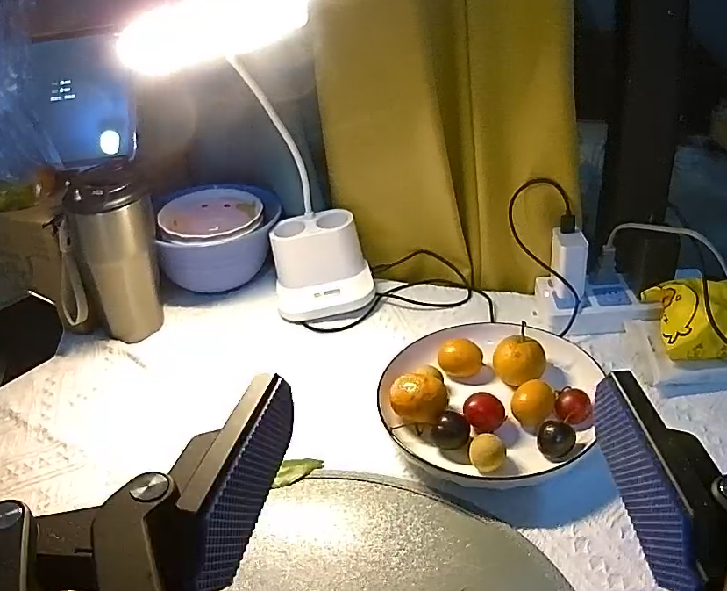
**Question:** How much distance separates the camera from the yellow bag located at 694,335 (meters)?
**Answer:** 0.384 m

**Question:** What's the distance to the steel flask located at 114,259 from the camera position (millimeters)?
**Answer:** 470 mm

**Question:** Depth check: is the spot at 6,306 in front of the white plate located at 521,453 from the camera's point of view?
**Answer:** yep

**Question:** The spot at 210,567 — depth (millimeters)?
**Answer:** 77 mm

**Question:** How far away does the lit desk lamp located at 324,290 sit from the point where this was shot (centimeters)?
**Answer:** 56.7 cm

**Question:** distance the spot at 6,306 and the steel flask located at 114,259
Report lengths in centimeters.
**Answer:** 38.3 cm

